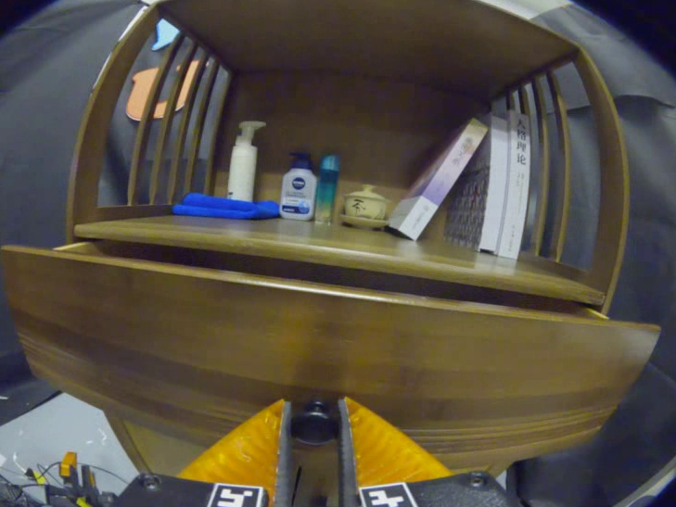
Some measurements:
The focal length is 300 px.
the depth at the folded blue cloth at [224, 207] in cm? Reply in plain English.

41.3 cm from the camera.

In the actual world, the white-and-blue bottle at [299, 187] is how far from the spot at pixel [237, 118] in cm? Reply in plain English.

About 23.1 cm.

i need the depth for the small dark round knob at [313, 420]
Give it in cm. Reply in plain English.

It's about 11.1 cm away.

